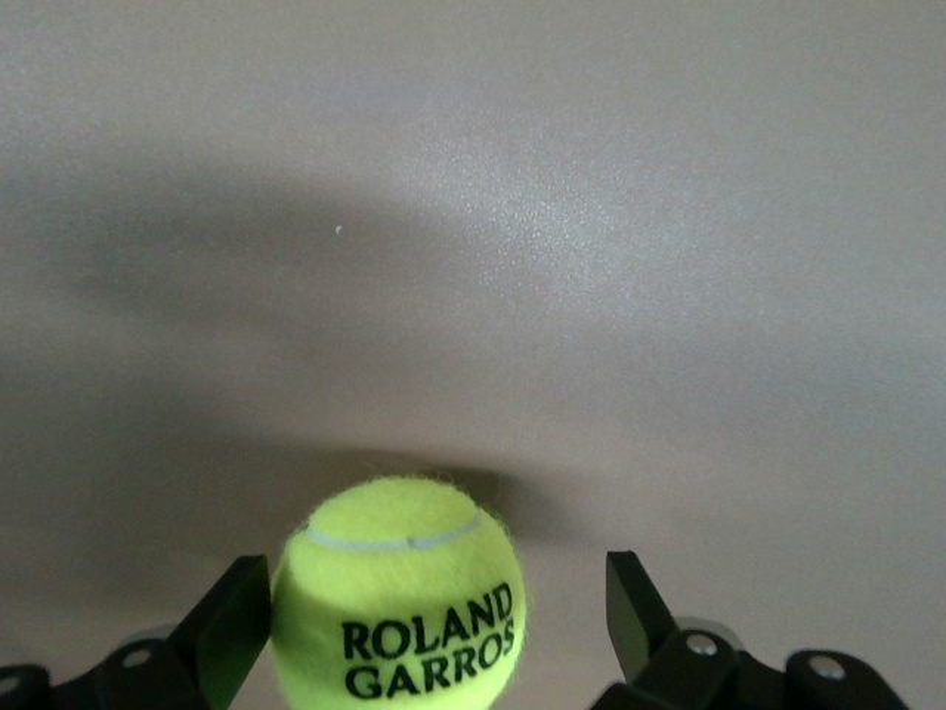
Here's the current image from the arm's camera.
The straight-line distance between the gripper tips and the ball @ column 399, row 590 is 4.3 cm.
